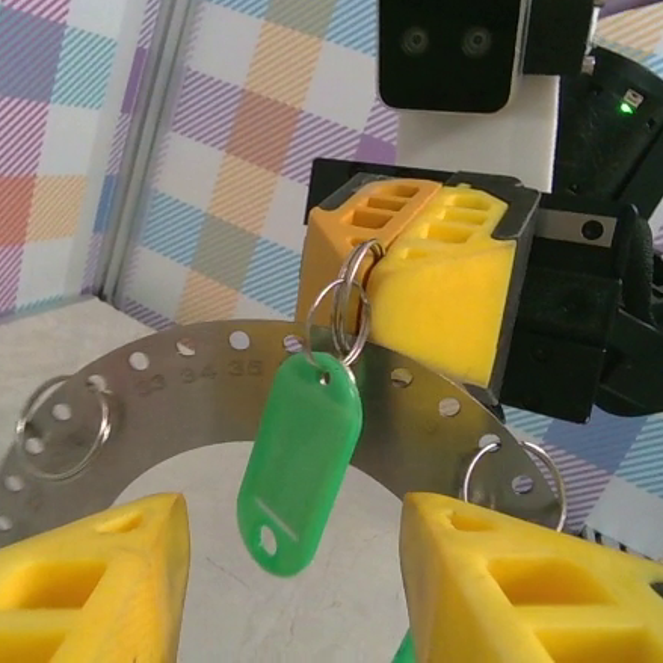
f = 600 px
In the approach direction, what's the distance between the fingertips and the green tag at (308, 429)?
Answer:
1.6 centimeters
